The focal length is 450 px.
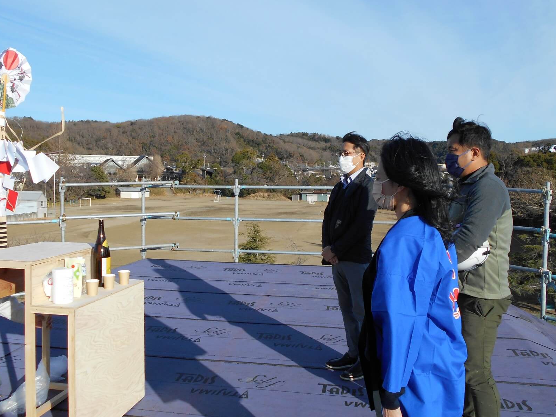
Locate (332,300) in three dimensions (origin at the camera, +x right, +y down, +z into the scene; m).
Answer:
(0.48, 0.82, 4.00)

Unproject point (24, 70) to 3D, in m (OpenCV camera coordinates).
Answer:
(-2.31, -1.26, 4.07)

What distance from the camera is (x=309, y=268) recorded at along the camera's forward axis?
5312 mm

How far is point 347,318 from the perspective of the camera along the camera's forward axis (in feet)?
8.50

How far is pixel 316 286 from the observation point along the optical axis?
14.7 ft

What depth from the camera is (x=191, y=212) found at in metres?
31.2

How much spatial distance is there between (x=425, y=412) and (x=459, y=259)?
0.65 m

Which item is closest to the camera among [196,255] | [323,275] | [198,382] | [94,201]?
[198,382]

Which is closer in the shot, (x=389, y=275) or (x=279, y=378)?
(x=389, y=275)

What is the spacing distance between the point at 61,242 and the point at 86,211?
29.2m

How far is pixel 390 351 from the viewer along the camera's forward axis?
112 cm

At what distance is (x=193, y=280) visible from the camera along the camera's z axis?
460 cm

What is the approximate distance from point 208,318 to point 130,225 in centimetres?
2674

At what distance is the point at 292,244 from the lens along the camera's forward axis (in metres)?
20.8

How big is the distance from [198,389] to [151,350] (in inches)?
25.6

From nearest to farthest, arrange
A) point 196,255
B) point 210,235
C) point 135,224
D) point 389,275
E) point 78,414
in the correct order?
point 389,275 < point 78,414 < point 196,255 < point 210,235 < point 135,224

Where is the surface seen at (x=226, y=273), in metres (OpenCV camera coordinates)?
(-0.57, 0.72, 4.94)

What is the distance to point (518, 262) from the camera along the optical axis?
17.8 metres

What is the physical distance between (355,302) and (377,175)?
1.30 m

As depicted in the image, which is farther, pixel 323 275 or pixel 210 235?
pixel 210 235

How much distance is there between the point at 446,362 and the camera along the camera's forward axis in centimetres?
118

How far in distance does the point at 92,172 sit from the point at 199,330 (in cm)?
4321

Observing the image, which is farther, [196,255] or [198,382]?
[196,255]
